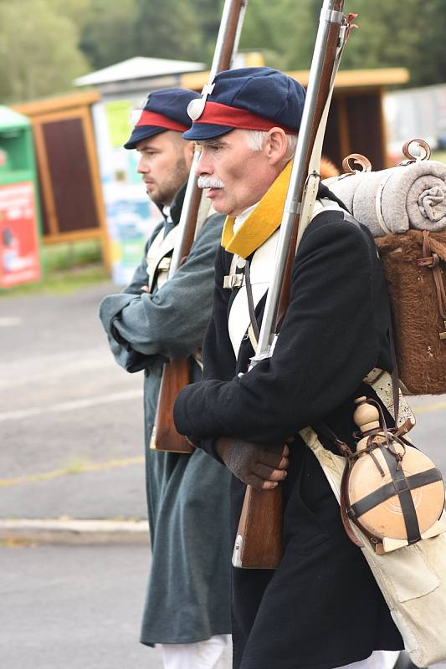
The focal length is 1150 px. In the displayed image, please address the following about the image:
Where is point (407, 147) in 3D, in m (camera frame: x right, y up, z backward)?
(0.45, 0.46, -2.83)

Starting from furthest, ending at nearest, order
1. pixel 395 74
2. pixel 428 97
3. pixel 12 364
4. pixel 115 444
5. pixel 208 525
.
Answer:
pixel 428 97 > pixel 395 74 > pixel 12 364 > pixel 115 444 > pixel 208 525

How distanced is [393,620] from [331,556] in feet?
0.69

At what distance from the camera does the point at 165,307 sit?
12.5 ft

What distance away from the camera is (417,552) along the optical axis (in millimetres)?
2621

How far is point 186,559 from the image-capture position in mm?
3822

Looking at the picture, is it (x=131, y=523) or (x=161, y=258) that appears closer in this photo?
(x=161, y=258)

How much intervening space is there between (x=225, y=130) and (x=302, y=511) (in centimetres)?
92

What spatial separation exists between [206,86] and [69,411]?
6395 mm

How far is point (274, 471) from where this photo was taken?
106 inches

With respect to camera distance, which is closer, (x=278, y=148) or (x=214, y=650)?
(x=278, y=148)

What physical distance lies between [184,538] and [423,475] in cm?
137

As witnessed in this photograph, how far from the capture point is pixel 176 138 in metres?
4.04

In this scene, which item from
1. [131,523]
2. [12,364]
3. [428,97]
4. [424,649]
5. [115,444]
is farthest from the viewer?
[428,97]

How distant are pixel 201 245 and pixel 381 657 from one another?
5.08 feet

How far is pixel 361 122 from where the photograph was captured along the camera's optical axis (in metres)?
19.1

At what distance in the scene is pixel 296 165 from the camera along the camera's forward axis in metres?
2.60

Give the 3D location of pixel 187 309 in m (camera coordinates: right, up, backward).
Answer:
(-0.12, 0.08, -3.83)

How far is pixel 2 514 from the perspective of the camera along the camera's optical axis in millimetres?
6711

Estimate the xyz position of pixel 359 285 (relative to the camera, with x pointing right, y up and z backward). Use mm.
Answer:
(303, 109, -2562)

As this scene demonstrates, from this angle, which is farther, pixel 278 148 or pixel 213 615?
pixel 213 615

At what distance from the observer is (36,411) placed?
917cm

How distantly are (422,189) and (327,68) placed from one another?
1.18 ft
